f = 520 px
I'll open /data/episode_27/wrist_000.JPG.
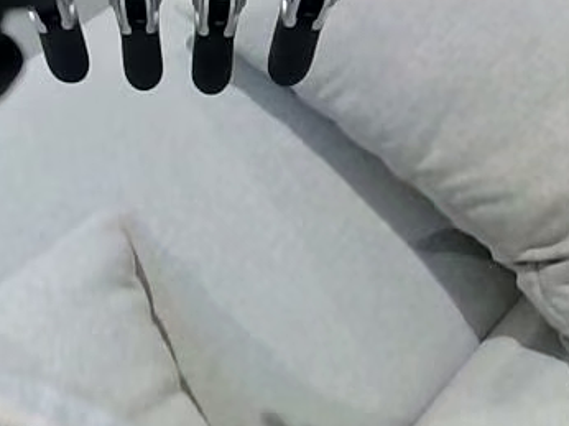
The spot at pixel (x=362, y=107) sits 38 cm from the camera.
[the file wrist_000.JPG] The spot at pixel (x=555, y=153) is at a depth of 36 cm.
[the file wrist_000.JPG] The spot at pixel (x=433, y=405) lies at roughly 47 cm from the camera.
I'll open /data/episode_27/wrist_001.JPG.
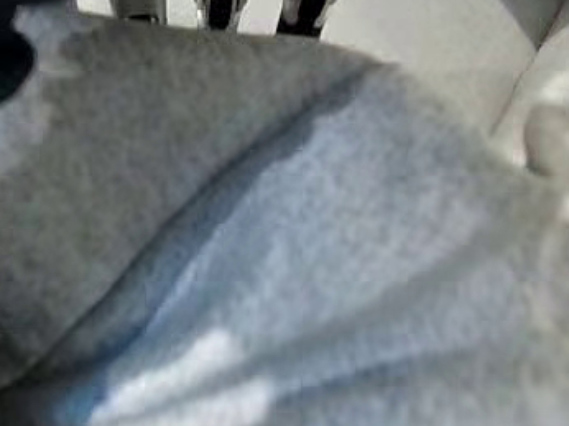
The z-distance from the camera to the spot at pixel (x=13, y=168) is 9 cm.
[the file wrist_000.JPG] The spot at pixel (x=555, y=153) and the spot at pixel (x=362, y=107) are 12 cm apart.
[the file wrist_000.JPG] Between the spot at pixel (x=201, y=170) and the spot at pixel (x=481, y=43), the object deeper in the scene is the spot at pixel (x=201, y=170).
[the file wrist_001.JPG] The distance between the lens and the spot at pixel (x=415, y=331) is 10 cm.
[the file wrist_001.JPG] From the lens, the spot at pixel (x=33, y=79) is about 9 cm away.
